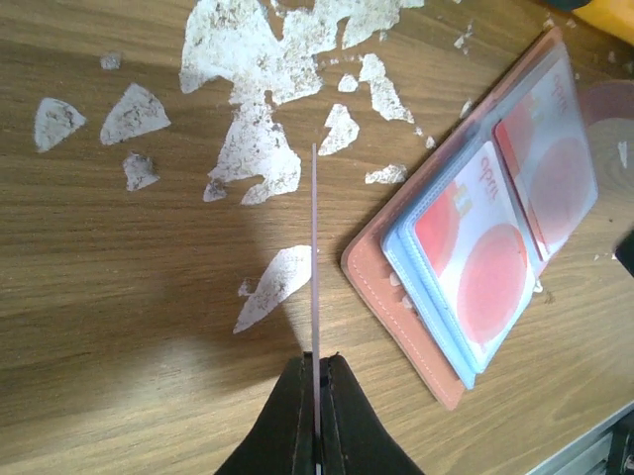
Give me the range from the camera to the spot at column 82, row 139. In inches, please. Reply in plain English.
Answer: The distance between the lens and the spot at column 82, row 139 is 3.6 inches.
What distance is the spot at column 587, row 253 from the camera at? In inches, please. Reply in plain English.
Answer: The spot at column 587, row 253 has a depth from the camera of 9.6 inches.
Calculate the distance from the spot at column 563, row 363 to the spot at column 551, row 150. In inches, please. Reply in plain English.
Answer: distance from the spot at column 563, row 363 to the spot at column 551, row 150 is roughly 5.9 inches
Can you estimate how far the spot at column 122, row 328 is from the spot at column 587, row 253? In inches, please. Reply in plain English.
Answer: The actual distance between the spot at column 587, row 253 and the spot at column 122, row 328 is close to 10.5 inches.
Say the depth of the spot at column 467, row 143. In inches, please. Reply in plain English.
Answer: The photo places the spot at column 467, row 143 at a depth of 6.1 inches.
How far does the spot at column 82, row 139 sit from the spot at column 467, row 143? In inches, please. Reply in plain English.
Answer: Straight-line distance, the spot at column 467, row 143 to the spot at column 82, row 139: 5.2 inches.
How far does the camera sit from the spot at column 622, row 334? In inches, please. Reply in plain English.
Answer: Along the camera's viewing axis, the spot at column 622, row 334 is 11.9 inches out.
